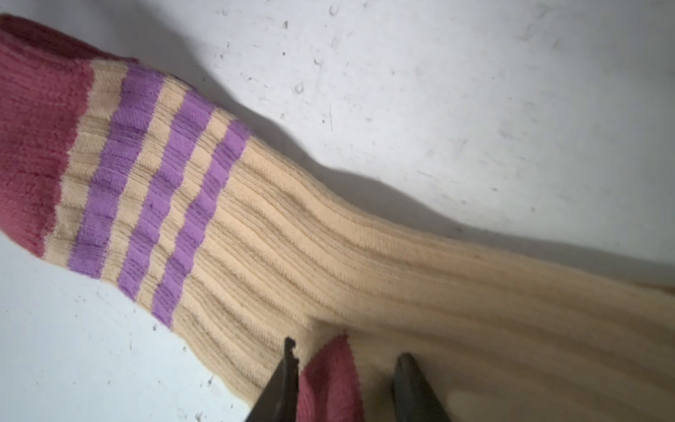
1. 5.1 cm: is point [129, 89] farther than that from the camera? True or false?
true
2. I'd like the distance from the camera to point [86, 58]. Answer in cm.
Depth: 12.0 cm.
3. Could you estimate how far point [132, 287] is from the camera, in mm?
It's roughly 130 mm from the lens.
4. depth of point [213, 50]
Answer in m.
About 0.121 m from the camera.
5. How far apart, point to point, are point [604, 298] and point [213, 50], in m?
0.153 m or so.
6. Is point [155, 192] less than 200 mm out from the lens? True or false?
true
